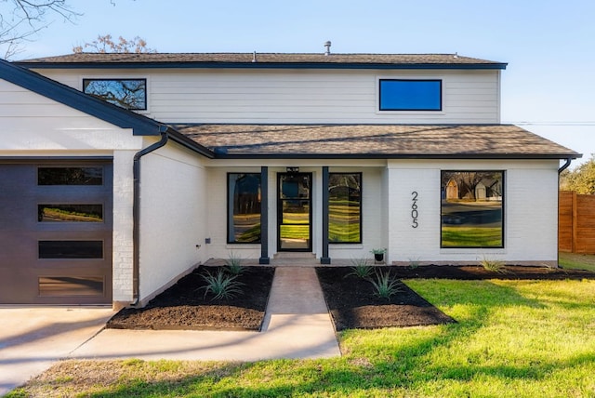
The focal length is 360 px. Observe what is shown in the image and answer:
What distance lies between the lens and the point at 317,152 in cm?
894

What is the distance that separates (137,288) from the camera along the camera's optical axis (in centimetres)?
575

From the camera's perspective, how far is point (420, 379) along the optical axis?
353cm

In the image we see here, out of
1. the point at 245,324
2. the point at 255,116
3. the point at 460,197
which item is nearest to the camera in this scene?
the point at 245,324

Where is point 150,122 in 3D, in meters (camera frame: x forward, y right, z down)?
(5.68, -2.34, -1.22)

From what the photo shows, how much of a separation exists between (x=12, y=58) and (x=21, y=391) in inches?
579

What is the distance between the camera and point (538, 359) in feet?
13.0

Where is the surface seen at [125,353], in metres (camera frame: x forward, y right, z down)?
(4.21, -2.02, 1.82)

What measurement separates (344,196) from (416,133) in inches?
110

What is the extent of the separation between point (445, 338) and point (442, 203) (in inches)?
218

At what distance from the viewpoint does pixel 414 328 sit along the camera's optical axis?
4914 millimetres

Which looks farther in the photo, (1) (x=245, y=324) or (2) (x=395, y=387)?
(1) (x=245, y=324)

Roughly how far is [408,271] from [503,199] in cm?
332

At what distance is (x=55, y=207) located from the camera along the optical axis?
19.7 feet

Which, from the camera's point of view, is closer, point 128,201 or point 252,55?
point 128,201

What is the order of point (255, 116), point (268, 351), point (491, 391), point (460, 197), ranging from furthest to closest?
point (255, 116), point (460, 197), point (268, 351), point (491, 391)

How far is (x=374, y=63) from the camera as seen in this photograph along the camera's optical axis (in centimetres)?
1102

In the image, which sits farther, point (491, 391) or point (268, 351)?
point (268, 351)

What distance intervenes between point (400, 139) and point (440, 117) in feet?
8.01

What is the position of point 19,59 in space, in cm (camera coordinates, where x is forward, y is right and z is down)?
(1198, -929, -465)

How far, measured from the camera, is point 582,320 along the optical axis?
17.3 feet

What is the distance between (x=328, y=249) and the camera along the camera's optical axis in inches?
393

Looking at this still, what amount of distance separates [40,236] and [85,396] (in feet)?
12.4
